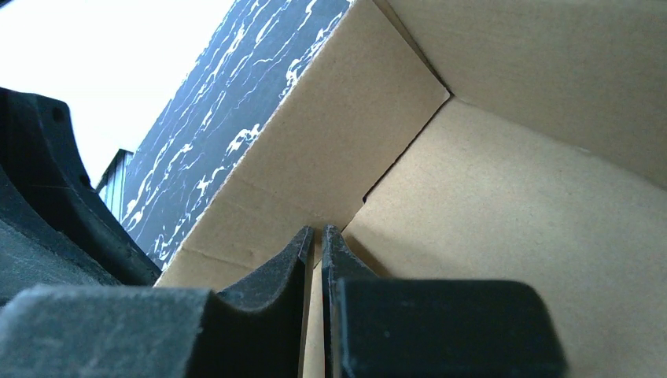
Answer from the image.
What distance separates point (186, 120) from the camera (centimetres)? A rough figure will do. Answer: 38
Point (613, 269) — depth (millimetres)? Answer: 89
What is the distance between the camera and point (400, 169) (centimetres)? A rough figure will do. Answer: 15
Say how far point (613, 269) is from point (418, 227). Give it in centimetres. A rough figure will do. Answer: 6
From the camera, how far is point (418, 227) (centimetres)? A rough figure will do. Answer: 13
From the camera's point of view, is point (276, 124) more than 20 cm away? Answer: No.
